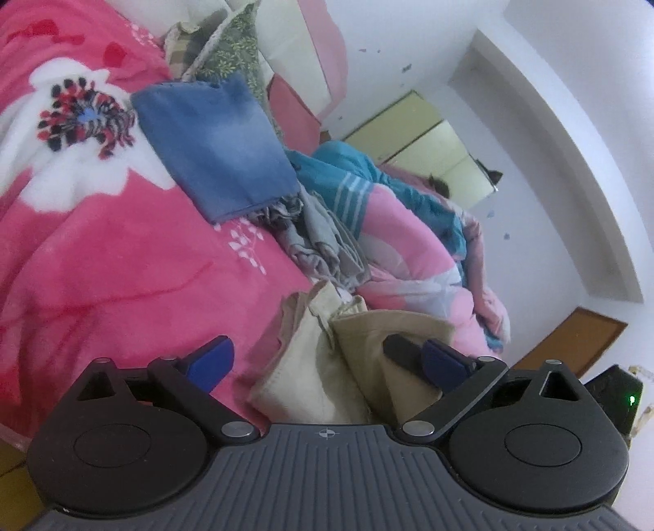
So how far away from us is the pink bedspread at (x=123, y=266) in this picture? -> about 14.1 cm
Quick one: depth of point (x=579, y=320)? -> about 223.9 cm
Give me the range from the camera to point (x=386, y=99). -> about 206.0 cm
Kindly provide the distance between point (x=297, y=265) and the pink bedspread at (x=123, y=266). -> about 34.0 cm
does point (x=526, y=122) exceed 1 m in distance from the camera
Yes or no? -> yes
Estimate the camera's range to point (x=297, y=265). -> about 47.5 cm
